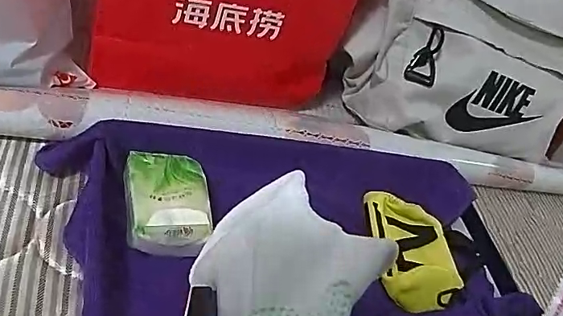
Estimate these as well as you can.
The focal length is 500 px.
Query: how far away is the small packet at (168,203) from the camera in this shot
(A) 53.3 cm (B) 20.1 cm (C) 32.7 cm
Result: C
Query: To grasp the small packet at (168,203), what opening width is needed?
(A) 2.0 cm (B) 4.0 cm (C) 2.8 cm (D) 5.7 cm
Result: D
